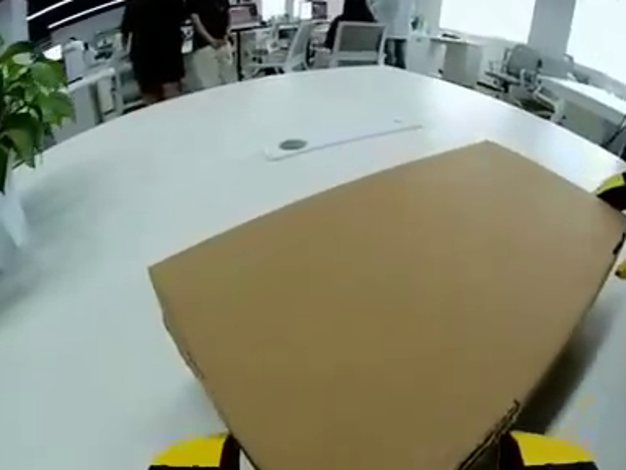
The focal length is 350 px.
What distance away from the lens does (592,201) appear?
202mm

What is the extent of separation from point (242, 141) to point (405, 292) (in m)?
0.469

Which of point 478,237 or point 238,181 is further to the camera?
point 238,181

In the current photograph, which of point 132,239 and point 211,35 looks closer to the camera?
point 132,239

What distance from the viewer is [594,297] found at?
13.1cm

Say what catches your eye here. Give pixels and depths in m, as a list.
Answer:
- flat brown cardboard shoe box (387, 322): 0.123 m

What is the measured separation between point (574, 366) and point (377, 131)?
464 mm

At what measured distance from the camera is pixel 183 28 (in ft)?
7.294

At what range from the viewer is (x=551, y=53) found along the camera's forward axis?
3.418m

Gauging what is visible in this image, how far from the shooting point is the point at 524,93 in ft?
11.875

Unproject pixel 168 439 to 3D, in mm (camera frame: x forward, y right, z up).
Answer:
(175, -96, -120)

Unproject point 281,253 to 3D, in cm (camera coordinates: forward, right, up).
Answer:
(15.5, -1.4, -0.8)

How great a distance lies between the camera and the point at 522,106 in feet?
11.909

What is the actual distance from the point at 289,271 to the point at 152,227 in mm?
275

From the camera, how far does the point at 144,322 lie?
25.2cm

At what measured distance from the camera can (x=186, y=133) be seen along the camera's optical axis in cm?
60.6

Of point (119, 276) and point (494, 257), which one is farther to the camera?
point (119, 276)

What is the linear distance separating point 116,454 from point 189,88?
3090 millimetres
